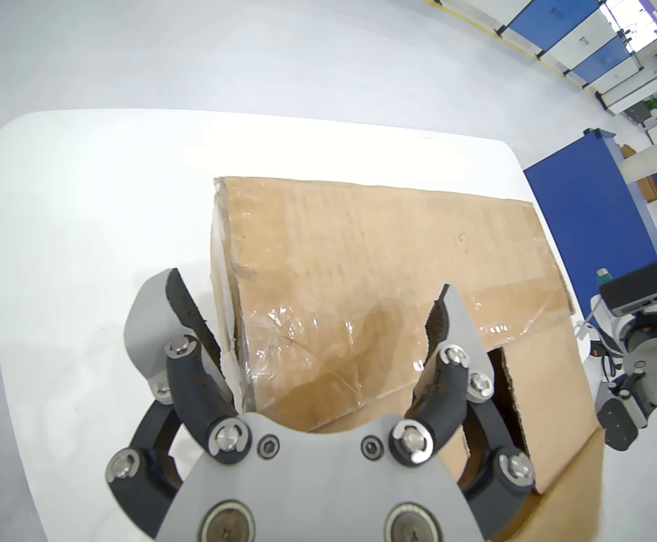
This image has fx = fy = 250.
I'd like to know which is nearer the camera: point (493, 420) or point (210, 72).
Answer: point (493, 420)
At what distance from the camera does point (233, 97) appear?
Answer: 114.7 cm
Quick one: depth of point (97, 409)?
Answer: 18.8 cm
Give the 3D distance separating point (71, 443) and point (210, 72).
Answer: 150.8 cm
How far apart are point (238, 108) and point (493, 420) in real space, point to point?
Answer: 143.1 cm
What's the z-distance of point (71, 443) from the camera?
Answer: 17.5 cm
